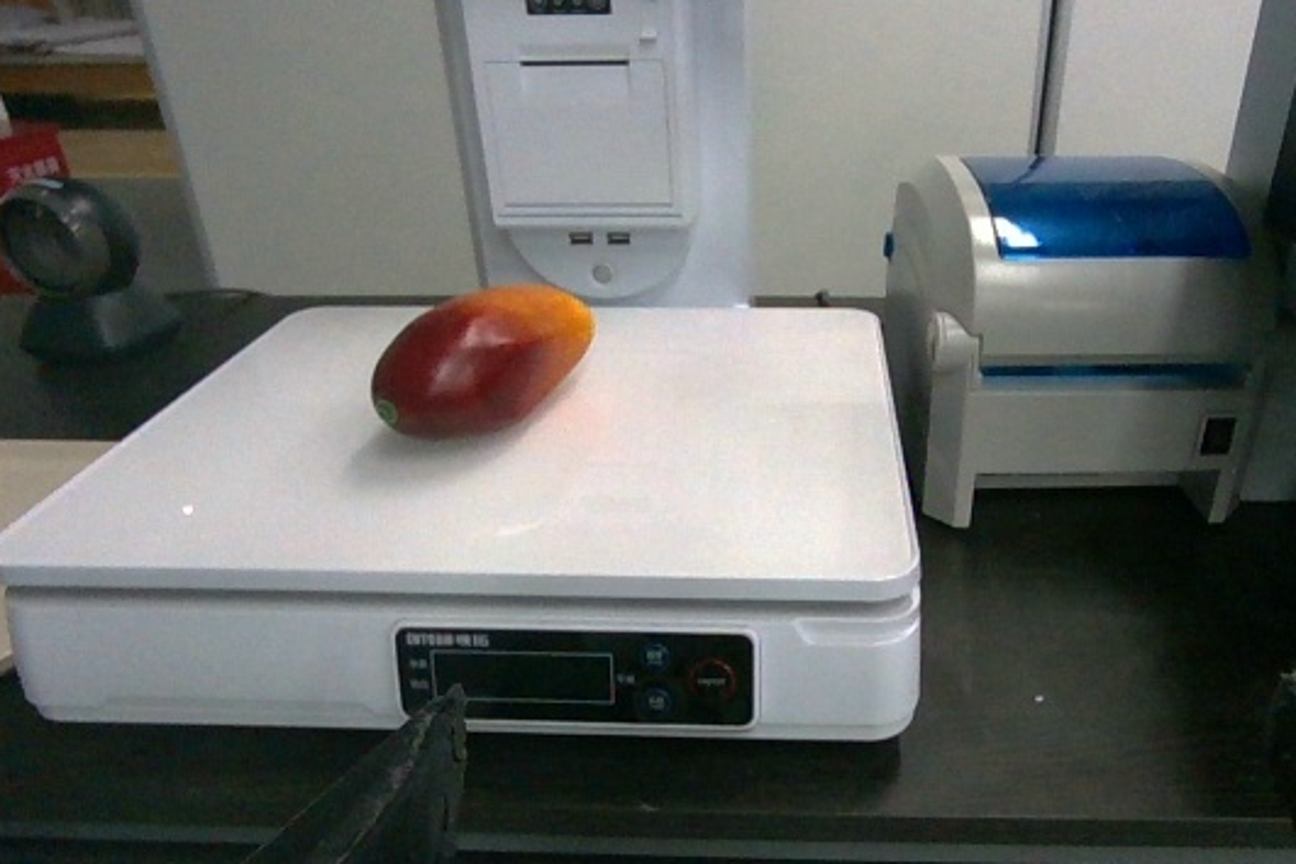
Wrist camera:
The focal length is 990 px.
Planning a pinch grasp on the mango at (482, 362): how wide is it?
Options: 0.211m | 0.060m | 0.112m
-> 0.060m
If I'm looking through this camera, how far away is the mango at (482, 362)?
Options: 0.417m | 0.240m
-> 0.417m
